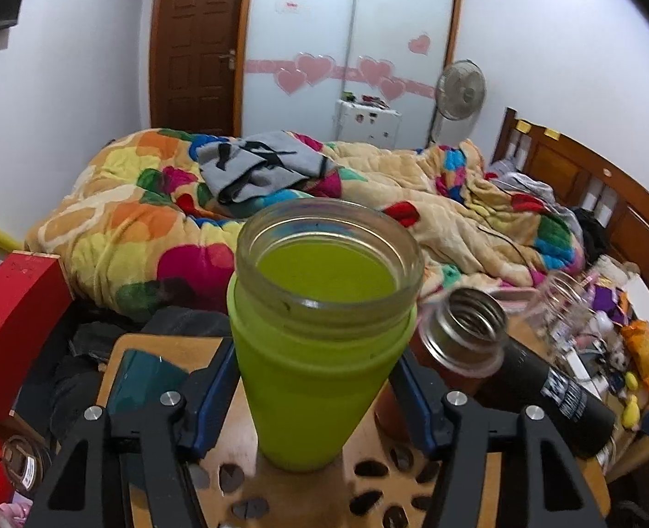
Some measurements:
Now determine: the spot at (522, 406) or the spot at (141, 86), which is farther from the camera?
The spot at (141, 86)
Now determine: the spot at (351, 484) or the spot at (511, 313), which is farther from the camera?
The spot at (511, 313)
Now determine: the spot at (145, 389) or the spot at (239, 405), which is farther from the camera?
The spot at (239, 405)
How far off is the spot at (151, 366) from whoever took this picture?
5.7 inches
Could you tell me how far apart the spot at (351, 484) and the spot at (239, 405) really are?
4.3 inches
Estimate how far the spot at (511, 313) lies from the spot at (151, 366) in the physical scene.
20.7 inches
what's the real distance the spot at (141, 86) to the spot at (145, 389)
110.9 inches
